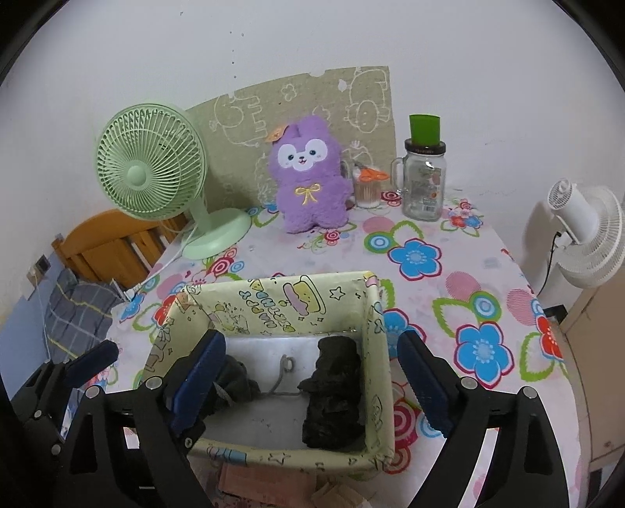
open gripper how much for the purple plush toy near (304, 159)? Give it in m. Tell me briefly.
Around 0.117 meters across.
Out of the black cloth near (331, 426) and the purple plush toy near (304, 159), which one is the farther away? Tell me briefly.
The purple plush toy, I'd say.
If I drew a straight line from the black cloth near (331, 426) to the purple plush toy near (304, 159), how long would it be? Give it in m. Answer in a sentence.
The distance is about 0.390 meters.
